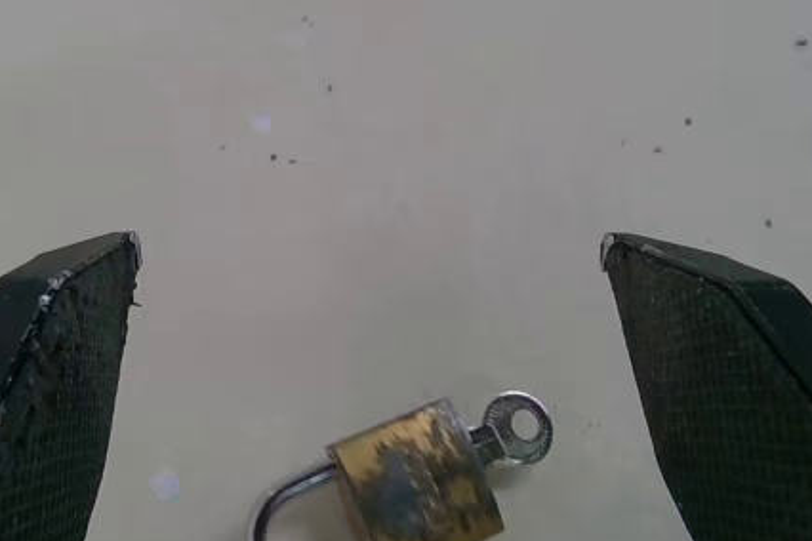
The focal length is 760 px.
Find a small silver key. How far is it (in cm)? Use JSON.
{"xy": [498, 440], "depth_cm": 12.9}
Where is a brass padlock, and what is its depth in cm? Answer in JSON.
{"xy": [408, 475], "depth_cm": 12.4}
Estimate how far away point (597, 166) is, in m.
0.173
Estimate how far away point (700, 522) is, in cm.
7.8
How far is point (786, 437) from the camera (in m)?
0.066
